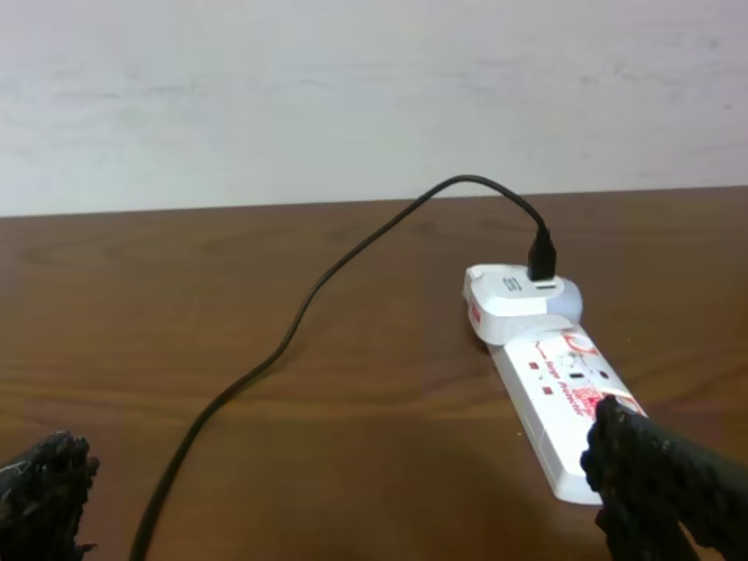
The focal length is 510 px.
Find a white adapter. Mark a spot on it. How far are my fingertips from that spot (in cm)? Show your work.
Where the fingertips would meet: at (316, 463), depth ≈ 9.5 cm
White adapter: at (525, 312), depth ≈ 32.2 cm
Ahead = object depth − fingertip depth = 32.2 − 9.5 = 22.7 cm
Right of the fingertips ≈ 13.3 cm
Down from the fingertips ≈ -1.3 cm
Distance = √(ahead² + right² + down²) = √(22.7² + 13.3² + (-1.3)²) = 26.3 cm
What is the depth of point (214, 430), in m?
0.320
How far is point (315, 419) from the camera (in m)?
0.323
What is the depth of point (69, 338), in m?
0.412
